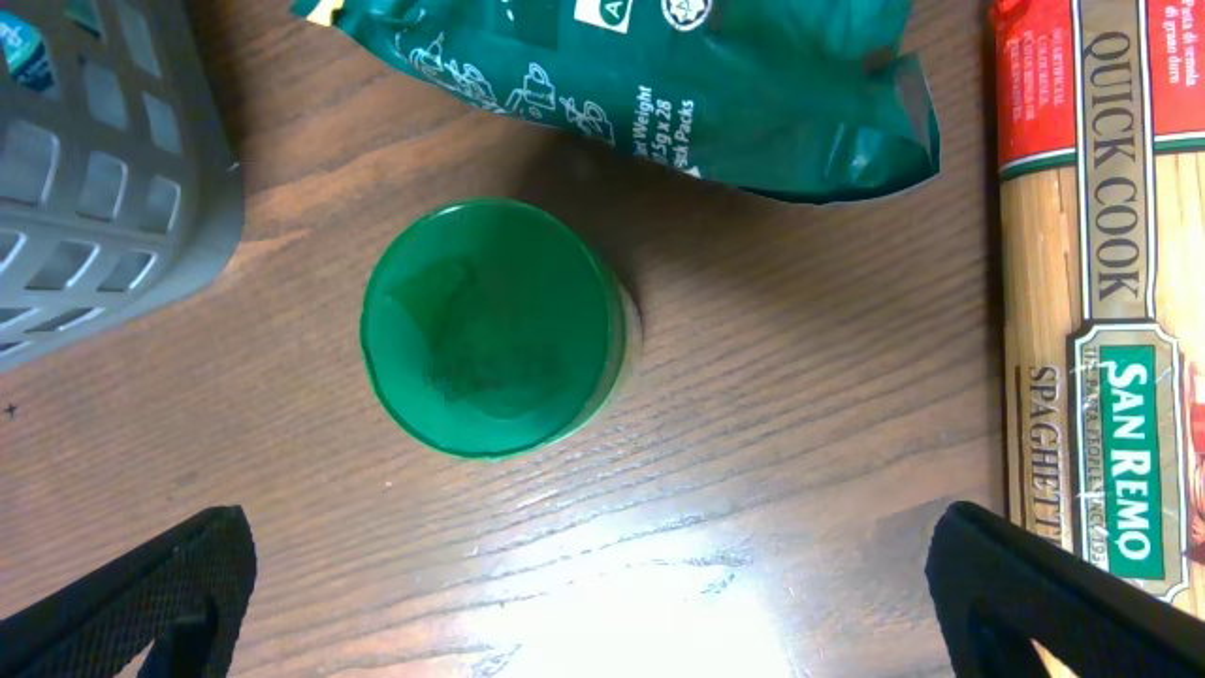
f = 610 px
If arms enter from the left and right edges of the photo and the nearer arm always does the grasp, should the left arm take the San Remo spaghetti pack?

no

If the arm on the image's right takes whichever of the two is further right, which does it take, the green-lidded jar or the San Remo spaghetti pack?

the San Remo spaghetti pack

